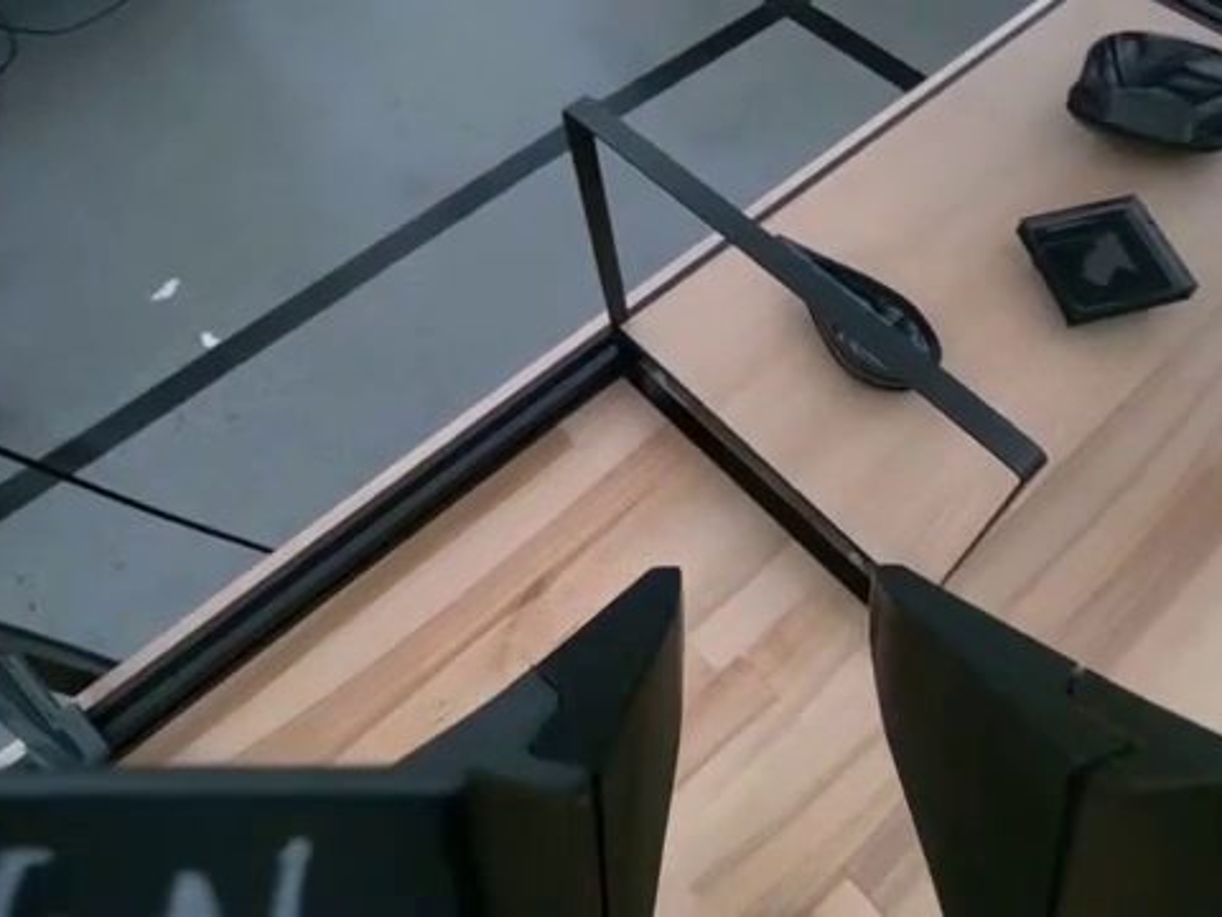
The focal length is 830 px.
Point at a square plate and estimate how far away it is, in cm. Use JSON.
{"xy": [1111, 266], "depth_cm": 39.1}
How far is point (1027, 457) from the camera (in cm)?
21.9
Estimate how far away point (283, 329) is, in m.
1.52
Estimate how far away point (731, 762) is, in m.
0.36
